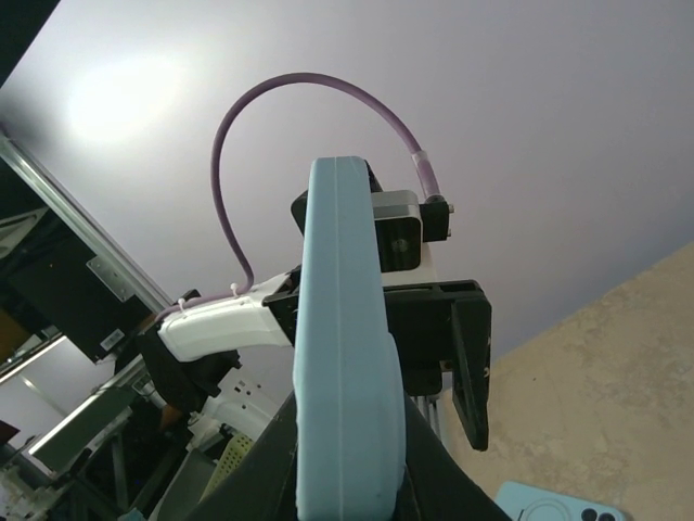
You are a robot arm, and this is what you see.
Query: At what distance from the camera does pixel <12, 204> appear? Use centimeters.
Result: The depth is 345.3 cm.
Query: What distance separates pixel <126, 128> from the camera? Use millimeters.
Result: It's roughly 745 mm from the lens.
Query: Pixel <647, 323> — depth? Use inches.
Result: Pixel <647, 323> sits about 23.1 in away.
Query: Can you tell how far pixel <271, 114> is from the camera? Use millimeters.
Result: Roughly 709 mm.
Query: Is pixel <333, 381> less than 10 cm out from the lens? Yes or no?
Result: yes
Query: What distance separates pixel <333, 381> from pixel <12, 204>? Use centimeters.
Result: Best guess: 439.2 cm.
